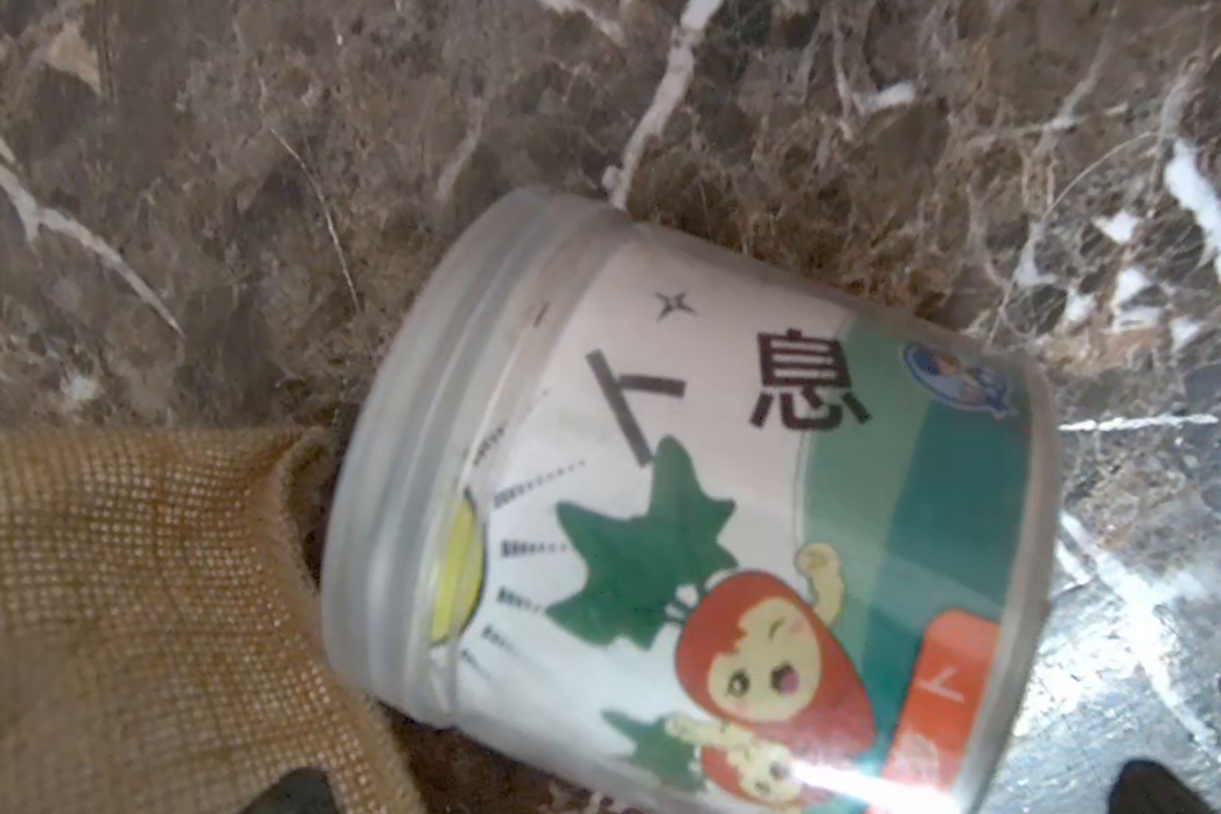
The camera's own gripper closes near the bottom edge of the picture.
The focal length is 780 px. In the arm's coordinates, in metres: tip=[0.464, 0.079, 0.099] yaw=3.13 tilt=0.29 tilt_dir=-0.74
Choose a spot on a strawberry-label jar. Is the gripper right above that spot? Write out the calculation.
Strawberry-label jar: at (697, 537)
Spot straight below the gripper: (736, 775)
Offset right in the image ≈ -0.006 m
Offset up in the image ≈ 0.028 m
Image right, in the arm's axes = (cos(yaw), sin(yaw)) = (cos(3.13), sin(3.13)) = (-1.000, 0.012)
Image up, in the arm's axes = (-sin(yaw), cos(yaw)) = (-0.012, -1.000)
Move = offset right × image right + offset up × image up = -0.006 × (-1.000, 0.012) + 0.028 × (-0.012, -1.000) = (0.006, -0.028) m
Target = tip + move = (0.464, 0.079) + (0.006, -0.028) = (0.470, 0.051) m
Distance to move = √(0.006² + (-0.028)²) = 0.029 m
Lined up (within 0.02 m)? 0.029 ≥ 0.02, so no
